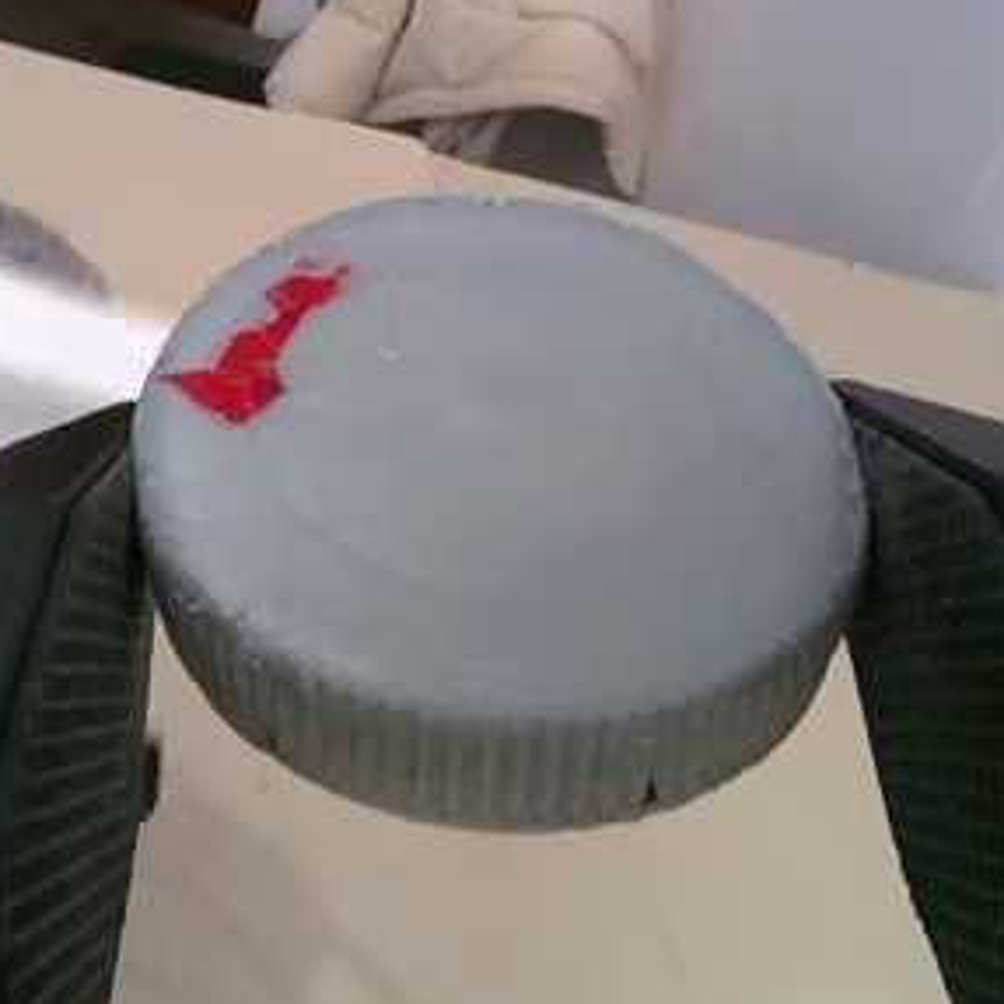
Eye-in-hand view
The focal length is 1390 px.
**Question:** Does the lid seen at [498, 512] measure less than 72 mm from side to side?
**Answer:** Yes

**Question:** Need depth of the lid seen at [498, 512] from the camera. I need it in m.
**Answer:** Around 0.087 m.

